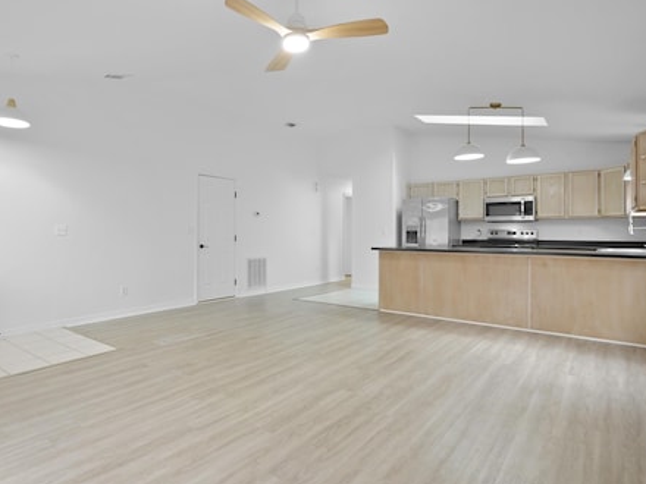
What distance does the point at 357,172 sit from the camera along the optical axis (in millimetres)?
8668

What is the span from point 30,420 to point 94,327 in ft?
8.47

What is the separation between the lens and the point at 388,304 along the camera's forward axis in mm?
6305

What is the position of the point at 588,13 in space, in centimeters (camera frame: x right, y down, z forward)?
(168, -148, 305)

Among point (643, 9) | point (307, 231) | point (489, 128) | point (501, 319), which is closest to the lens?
point (643, 9)

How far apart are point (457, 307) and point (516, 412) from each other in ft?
9.33

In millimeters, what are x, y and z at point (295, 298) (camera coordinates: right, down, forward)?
(-493, 941, 7367)

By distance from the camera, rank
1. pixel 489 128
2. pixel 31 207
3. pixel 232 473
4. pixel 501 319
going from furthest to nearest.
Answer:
pixel 489 128, pixel 501 319, pixel 31 207, pixel 232 473

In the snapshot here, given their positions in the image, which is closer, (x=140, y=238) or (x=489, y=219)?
(x=140, y=238)

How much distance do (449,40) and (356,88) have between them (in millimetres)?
1870

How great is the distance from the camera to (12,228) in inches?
176

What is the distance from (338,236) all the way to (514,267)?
500 cm

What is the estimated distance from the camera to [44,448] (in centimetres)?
222

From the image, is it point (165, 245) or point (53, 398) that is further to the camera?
point (165, 245)

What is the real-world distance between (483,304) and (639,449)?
3.07 meters

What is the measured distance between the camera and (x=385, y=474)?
7.10 ft

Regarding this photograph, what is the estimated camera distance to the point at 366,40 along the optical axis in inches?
149

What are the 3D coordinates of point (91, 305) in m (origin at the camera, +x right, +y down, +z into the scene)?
(-2.95, 0.81, 5.26)

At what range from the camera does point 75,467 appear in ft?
6.76

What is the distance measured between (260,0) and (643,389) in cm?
397

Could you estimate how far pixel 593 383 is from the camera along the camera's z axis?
364 cm

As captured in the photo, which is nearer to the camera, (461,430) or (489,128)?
(461,430)

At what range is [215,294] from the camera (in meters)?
7.00
